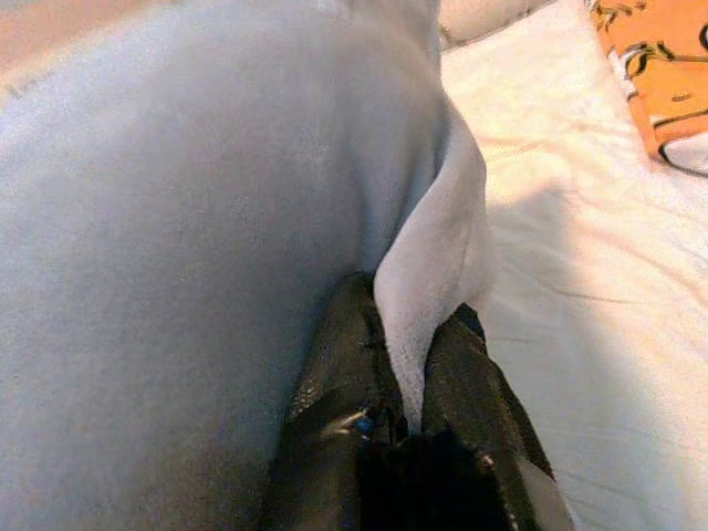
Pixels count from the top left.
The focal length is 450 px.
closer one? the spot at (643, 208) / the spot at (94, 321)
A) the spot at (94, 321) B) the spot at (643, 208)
A
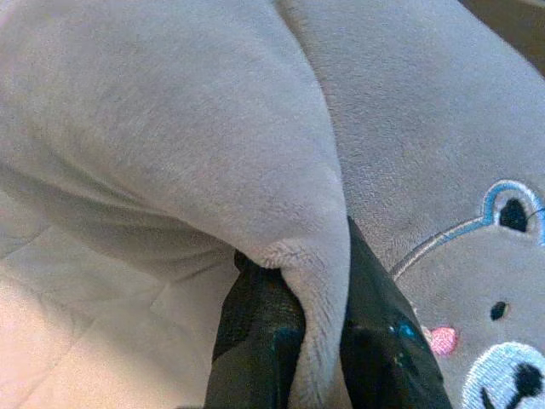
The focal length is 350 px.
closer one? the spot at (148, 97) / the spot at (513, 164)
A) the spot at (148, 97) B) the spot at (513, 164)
A
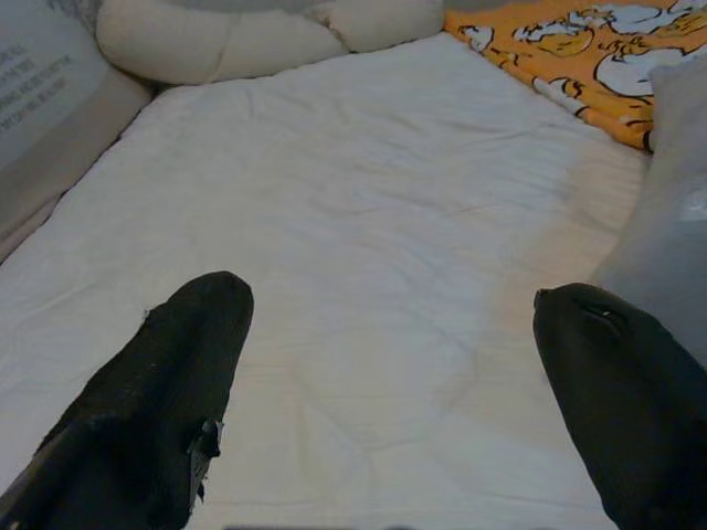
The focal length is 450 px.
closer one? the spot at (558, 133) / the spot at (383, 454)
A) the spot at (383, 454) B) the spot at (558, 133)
A
